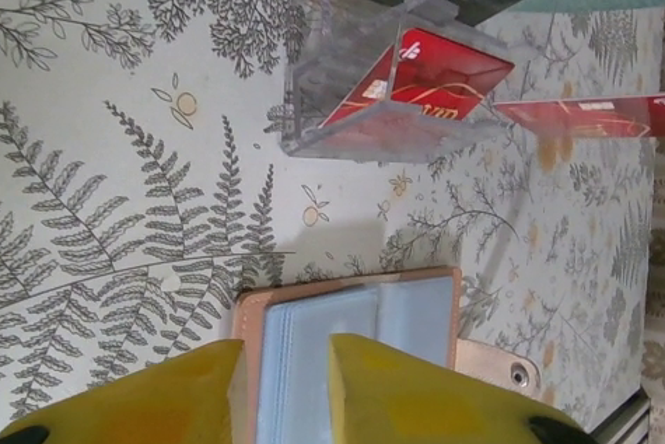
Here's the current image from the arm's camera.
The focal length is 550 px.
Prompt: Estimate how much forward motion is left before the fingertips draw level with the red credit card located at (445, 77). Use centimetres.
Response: 14.1 cm

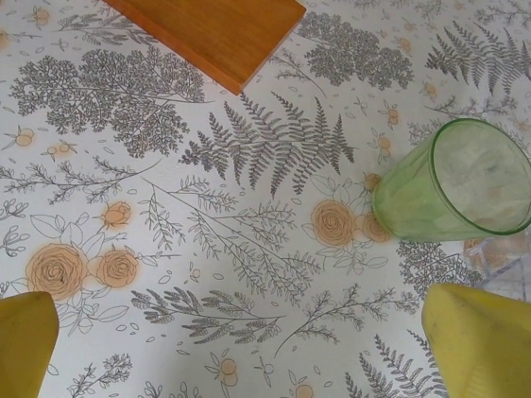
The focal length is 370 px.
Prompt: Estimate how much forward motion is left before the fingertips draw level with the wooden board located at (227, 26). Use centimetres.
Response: 29.3 cm

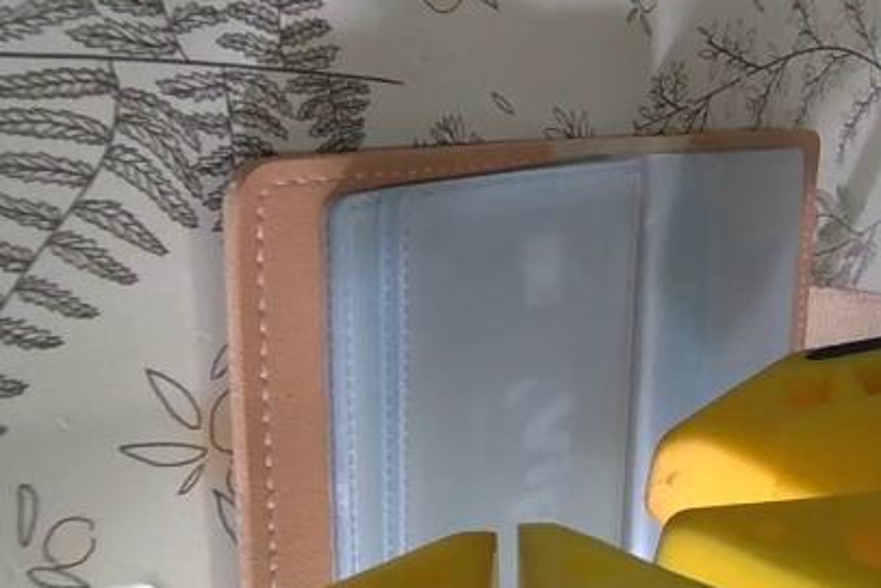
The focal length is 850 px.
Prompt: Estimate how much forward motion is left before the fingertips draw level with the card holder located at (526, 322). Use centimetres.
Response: 4.5 cm

